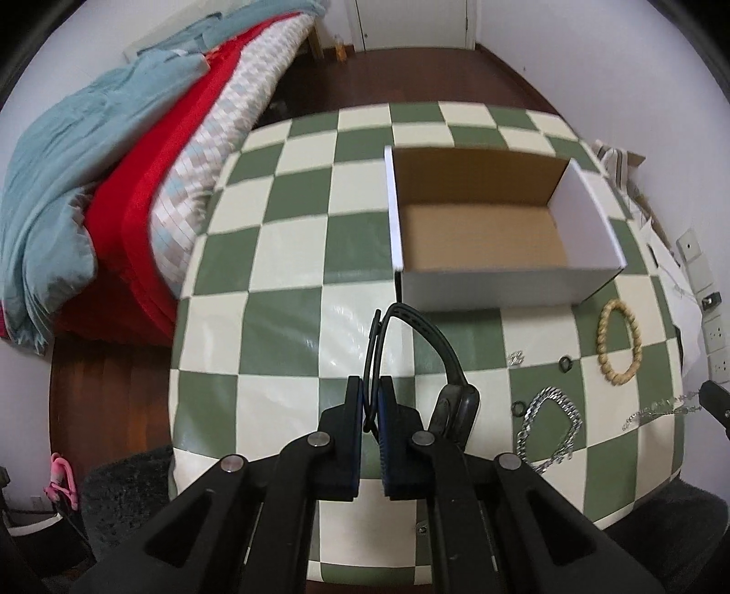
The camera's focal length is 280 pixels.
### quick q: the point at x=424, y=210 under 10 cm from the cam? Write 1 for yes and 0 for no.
0

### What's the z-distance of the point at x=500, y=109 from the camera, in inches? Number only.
12.5

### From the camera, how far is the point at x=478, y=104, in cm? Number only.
100.2

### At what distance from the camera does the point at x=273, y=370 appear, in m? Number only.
0.221

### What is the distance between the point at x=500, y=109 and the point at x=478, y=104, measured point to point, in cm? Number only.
101.6

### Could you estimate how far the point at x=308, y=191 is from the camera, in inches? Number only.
11.3

